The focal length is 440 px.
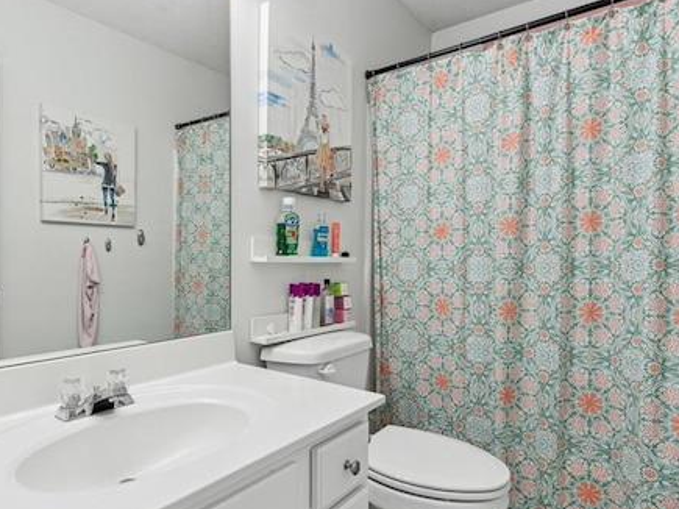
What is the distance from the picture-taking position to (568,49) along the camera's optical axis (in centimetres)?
162

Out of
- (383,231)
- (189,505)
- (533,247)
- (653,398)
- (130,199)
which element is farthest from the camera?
(383,231)

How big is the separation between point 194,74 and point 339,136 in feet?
2.28

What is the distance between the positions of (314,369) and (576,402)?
93 centimetres

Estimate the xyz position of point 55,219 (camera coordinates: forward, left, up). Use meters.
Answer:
(0.95, 0.63, 0.08)

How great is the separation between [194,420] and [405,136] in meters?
1.47

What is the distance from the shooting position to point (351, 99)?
1.93 meters

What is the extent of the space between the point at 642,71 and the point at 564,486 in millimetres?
1426

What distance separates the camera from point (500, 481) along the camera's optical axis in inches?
50.6

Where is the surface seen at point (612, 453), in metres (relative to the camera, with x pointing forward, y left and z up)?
(1.52, -0.91, -0.67)

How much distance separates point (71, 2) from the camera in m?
0.99

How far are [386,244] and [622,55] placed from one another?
106 cm

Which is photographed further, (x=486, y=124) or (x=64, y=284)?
(x=486, y=124)

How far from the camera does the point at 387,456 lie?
140 centimetres

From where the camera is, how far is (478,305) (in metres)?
1.78

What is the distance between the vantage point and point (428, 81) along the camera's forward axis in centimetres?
191

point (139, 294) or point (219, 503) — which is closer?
point (219, 503)

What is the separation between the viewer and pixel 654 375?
143 centimetres

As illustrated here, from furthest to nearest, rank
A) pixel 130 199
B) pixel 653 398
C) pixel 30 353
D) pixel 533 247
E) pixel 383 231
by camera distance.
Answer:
1. pixel 383 231
2. pixel 533 247
3. pixel 653 398
4. pixel 130 199
5. pixel 30 353

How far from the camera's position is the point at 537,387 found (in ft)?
5.42

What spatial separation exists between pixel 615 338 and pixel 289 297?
1109 mm

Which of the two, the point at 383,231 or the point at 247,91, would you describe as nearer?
the point at 247,91

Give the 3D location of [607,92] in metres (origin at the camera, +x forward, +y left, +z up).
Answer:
(1.56, -0.90, 0.54)
